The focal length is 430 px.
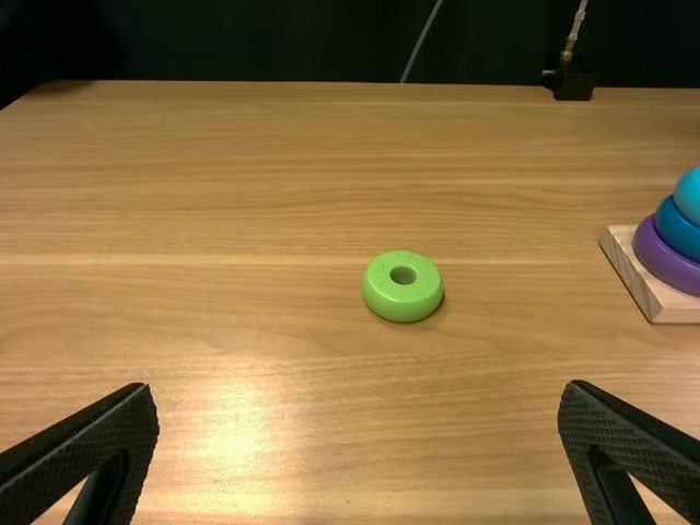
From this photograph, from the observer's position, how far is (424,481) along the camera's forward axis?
20.0 cm

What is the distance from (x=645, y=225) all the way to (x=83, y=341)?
37.2cm

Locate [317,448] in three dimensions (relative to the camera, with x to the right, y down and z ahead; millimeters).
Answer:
(-18, 94, 211)

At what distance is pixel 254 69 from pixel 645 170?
47.9 centimetres

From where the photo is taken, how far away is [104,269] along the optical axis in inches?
11.95

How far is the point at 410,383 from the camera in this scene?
24.0 cm

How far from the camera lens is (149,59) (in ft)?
1.843

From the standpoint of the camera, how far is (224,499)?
0.635 ft

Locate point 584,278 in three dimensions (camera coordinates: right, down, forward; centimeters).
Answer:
(16.5, 1.3, 30.4)

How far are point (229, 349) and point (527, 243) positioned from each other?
23.3 centimetres

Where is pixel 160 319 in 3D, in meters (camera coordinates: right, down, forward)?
(-0.123, 0.038, 0.270)

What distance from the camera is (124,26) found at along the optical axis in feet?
1.757

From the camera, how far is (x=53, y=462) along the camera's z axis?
0.060 metres

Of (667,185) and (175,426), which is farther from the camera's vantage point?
(667,185)

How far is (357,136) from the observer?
0.460 meters

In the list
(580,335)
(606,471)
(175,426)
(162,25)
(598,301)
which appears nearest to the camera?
(606,471)

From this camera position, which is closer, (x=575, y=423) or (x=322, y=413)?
(x=575, y=423)

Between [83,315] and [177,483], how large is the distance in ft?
0.448

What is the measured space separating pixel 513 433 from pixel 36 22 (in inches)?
26.74

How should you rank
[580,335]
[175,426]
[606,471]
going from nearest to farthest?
[606,471], [175,426], [580,335]

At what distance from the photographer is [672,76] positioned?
595mm

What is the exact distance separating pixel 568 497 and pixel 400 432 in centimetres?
8.1
